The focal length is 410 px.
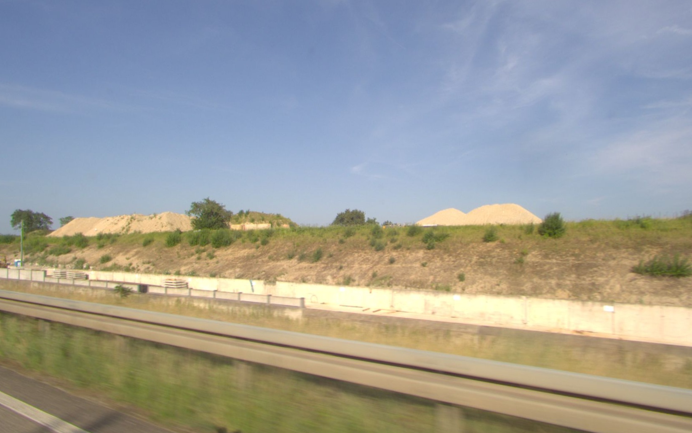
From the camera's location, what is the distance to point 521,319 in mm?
27714

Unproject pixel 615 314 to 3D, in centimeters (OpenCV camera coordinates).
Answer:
(1650, 578, 2493)

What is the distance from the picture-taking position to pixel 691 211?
40.1 m

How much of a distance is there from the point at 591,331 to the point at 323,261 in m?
31.8

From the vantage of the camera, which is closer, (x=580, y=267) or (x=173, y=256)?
(x=580, y=267)

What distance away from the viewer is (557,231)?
140 feet

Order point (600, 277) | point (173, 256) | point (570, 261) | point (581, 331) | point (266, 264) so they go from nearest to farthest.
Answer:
point (581, 331) → point (600, 277) → point (570, 261) → point (266, 264) → point (173, 256)

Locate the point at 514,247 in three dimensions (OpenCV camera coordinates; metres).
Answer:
(17.68, 3.16, 43.23)

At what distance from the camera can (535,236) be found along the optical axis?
44209 millimetres

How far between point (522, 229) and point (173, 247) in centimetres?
5611

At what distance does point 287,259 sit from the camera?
5496cm

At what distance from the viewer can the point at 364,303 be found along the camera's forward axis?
34153mm

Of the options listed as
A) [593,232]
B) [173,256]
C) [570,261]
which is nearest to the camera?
[570,261]

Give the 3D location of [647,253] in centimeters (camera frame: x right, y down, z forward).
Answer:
(2680, 318, 3648)

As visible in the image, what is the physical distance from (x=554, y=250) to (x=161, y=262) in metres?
55.8

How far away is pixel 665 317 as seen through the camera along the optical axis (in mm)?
23690

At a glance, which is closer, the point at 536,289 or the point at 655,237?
the point at 536,289

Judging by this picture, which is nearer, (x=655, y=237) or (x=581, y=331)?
(x=581, y=331)

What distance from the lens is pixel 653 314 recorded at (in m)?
24.0

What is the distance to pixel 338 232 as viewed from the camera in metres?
58.5

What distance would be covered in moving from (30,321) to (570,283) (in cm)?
3793

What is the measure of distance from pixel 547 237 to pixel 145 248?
6609 centimetres

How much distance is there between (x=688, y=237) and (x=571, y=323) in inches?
808
